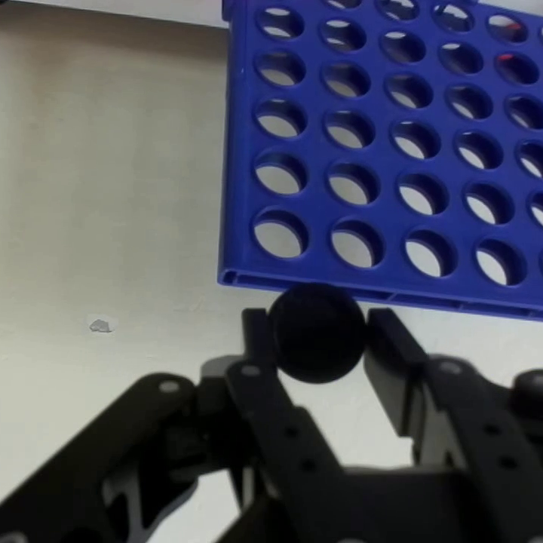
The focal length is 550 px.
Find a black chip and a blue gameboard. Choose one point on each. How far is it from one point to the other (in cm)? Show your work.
Black chip: at (317, 337), depth ≈ 17.4 cm
Blue gameboard: at (447, 144), depth ≈ 25.3 cm
Difference in the image plane ≈ 10.8 cm
Depth difference = 25.3 - 17.4 = 7.9 cm
Straight-line distance = sqrt(difference in the image plane^2 + depth difference^2) = sqrt(10.8^2 + 7.9^2) = 13.4 cm
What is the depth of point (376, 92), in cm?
25.7
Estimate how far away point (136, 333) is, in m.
0.362
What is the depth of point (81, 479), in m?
0.092
